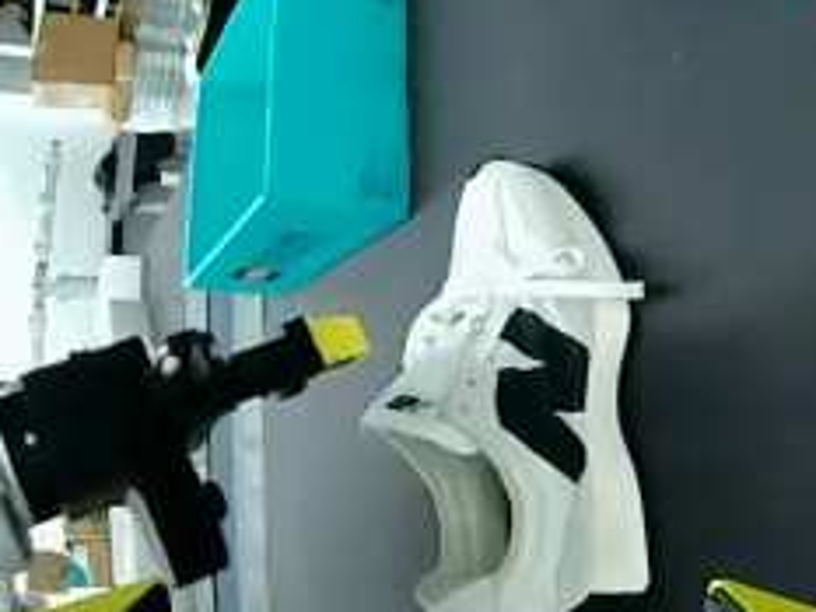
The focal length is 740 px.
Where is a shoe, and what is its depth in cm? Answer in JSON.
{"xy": [499, 410], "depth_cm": 38.6}
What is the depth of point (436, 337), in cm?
41.3
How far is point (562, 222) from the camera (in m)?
0.419
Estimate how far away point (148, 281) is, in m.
2.301
